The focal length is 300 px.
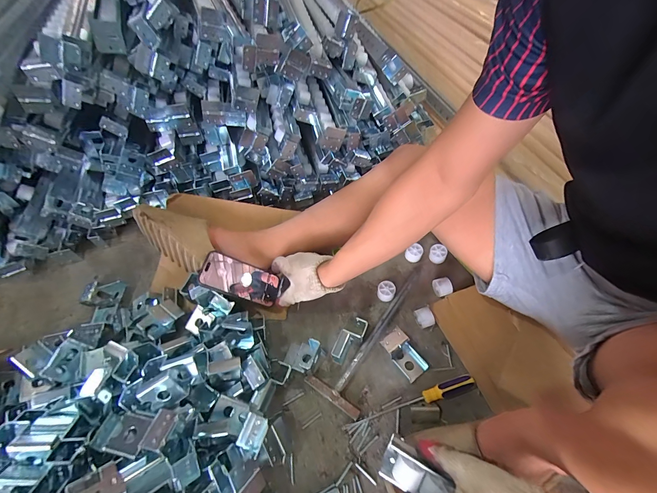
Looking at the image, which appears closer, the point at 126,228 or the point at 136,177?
the point at 136,177

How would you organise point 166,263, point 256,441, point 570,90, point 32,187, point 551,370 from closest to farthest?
1. point 570,90
2. point 256,441
3. point 551,370
4. point 166,263
5. point 32,187

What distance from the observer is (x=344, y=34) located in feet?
2.284

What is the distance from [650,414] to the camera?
198 mm

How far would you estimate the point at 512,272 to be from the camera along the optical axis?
1.556ft

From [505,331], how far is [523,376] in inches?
3.14

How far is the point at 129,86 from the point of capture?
0.572 meters

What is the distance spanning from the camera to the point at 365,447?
1.511ft

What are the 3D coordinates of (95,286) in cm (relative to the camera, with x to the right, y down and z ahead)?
(-50.0, 8.6, 63.5)

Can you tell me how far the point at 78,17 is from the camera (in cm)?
57.2

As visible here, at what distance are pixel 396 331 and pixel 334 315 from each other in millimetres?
125

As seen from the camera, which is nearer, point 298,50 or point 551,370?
point 551,370

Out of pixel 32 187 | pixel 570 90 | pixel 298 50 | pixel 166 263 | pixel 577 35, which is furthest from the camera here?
pixel 32 187

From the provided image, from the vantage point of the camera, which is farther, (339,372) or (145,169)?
(145,169)

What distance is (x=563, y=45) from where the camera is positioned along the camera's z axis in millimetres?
225

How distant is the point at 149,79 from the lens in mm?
614

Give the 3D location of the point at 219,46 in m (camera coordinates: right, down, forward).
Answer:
(-0.220, -0.406, 0.601)

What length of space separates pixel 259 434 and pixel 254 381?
75 mm

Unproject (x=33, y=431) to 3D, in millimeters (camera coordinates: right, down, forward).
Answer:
(-389, 243, 391)

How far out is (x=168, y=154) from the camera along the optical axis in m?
0.629

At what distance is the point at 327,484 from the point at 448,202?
0.439 metres

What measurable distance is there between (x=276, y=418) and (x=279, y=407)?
16 mm

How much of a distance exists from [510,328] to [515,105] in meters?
0.404
